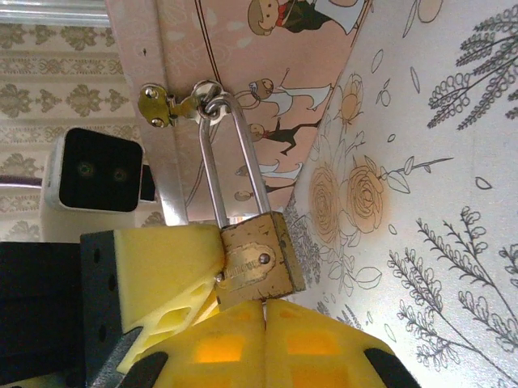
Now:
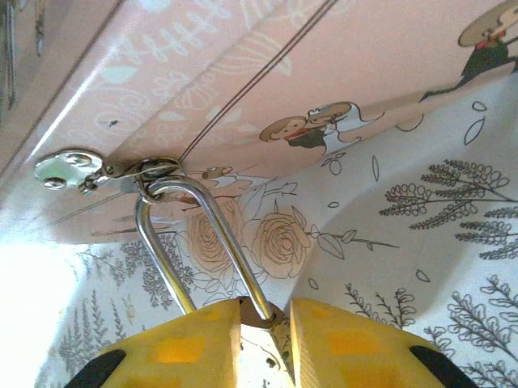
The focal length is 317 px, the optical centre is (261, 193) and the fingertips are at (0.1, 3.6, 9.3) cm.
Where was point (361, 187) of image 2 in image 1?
[408, 107]
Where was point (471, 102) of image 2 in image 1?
out of view
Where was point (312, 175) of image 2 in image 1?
[372, 117]
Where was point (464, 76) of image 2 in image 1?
out of view
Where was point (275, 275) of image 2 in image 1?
[366, 230]
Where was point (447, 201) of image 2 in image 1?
[487, 77]
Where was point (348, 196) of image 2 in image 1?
[400, 123]
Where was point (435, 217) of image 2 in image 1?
[480, 102]
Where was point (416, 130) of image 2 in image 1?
[440, 15]
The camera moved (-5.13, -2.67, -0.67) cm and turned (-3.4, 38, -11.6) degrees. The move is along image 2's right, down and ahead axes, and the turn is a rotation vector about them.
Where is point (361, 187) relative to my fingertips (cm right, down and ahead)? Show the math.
Match in image 1: (408, 107)
Lens distortion: small
With the camera's turn undone = (408, 107) rotated by (3.4, -38, 11.6) degrees = (204, 103)
Disparity in x = 204 - 361 = -157 px
Pixels from centre = 204 - 261 = -57 px
Depth = (focal length * move right - pixels from centre * move ahead) / disparity = (317 * (-5.13) - (-57) * (-0.67)) / (-157) = (-1626.21 - 38.19) / (-157) = -1664.4 / (-157) = 10.6 cm
Right of the camera = (x - centre x) * depth / focal length = (361 - 261) * 10.6 / 317 = 3.3 cm
Down from the camera = (y - centre y) * depth / focal length = (187 - 193) * 10.6 / 317 = -0.2 cm
Offset = (right, down, depth) - fingertips = (3.3, -0.2, 10.6) - (0.1, 3.6, 9.3) = (3.2, -3.8, 1.3) cm
Between the fingers? no
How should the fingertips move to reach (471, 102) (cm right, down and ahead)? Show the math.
Match in image 1: out of view, so can't triangulate
Depth ~ 8.8 cm
Right of the camera = (x - centre x) * depth / focal length = (471 - 261) * 8.8 / 317 = 5.8 cm
Down from the camera = (y - centre y) * depth / focal length = (102 - 193) * 8.8 / 317 = -2.5 cm
Offset = (right, down, depth) - fingertips = (5.8, -2.5, 8.8) - (0.1, 3.6, 9.3) = (5.7, -6.1, -0.5) cm
Between the fingers? no
